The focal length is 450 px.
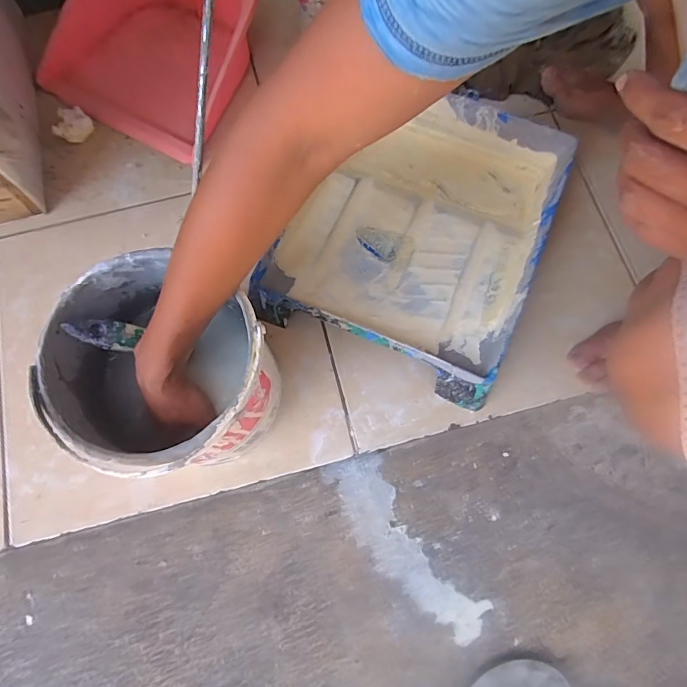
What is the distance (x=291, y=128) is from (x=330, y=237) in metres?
0.294

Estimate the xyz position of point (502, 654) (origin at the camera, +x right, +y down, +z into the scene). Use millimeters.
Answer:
(184, 359, 513)

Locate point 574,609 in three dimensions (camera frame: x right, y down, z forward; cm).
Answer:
(27.7, 31.9, 53.6)

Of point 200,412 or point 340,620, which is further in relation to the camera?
point 340,620

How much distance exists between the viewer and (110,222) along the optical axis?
608 millimetres

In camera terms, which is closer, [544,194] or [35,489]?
[35,489]

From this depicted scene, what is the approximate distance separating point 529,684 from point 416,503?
0.723 ft

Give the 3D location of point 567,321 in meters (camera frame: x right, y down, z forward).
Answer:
(0.284, -0.027, 0.569)

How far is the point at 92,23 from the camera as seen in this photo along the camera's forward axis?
673 millimetres

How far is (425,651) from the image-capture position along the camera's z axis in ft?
1.705

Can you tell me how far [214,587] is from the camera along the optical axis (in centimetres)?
53.7

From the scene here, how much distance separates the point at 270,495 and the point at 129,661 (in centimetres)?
24.2

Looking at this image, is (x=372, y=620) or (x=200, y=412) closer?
(x=200, y=412)

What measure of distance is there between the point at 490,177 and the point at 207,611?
663 mm

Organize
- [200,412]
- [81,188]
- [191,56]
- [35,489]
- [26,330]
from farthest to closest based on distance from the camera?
1. [191,56]
2. [81,188]
3. [26,330]
4. [35,489]
5. [200,412]

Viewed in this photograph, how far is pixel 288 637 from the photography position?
1.723 ft

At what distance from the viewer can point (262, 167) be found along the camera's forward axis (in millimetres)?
278

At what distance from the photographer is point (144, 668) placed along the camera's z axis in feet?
1.677

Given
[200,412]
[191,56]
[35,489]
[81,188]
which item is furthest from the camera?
[191,56]

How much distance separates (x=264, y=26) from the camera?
2.298 ft

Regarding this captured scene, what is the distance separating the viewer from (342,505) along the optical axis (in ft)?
1.857

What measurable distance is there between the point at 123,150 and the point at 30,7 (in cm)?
31.2

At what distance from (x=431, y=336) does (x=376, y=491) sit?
21.3cm
